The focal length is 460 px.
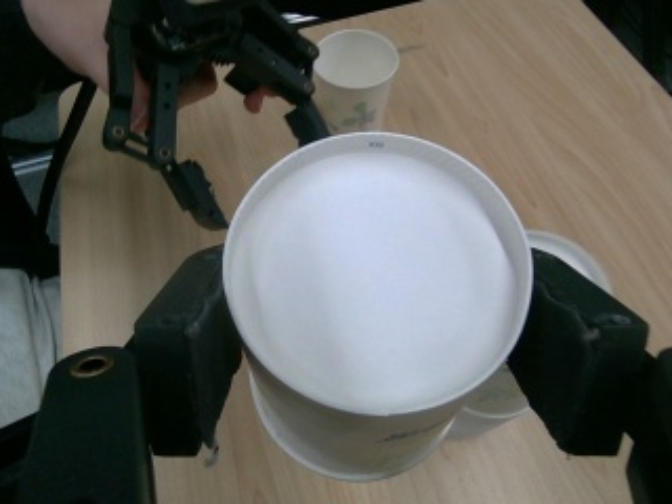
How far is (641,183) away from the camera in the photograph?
40.7 centimetres

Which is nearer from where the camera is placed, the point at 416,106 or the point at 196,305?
the point at 196,305

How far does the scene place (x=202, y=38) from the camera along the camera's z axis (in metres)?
0.227

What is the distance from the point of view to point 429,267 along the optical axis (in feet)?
0.278

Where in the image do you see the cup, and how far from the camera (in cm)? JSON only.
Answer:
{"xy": [374, 284], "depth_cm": 8.3}

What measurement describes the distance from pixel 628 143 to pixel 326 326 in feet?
1.508

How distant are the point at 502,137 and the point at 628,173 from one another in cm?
11.5

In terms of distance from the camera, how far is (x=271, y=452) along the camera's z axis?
1.029ft

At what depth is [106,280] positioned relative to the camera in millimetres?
381

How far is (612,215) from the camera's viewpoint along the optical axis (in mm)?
392

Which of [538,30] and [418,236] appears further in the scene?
[538,30]

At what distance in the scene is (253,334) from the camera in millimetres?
78

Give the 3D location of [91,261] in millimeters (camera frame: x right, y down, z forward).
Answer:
(-211, 8, 390)

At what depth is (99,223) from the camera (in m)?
0.408

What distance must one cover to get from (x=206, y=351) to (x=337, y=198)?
39 millimetres

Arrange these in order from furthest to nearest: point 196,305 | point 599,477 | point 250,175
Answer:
point 250,175
point 599,477
point 196,305

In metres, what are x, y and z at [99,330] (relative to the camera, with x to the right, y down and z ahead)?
(-0.188, 0.063, 0.360)

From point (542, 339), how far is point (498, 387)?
138 mm
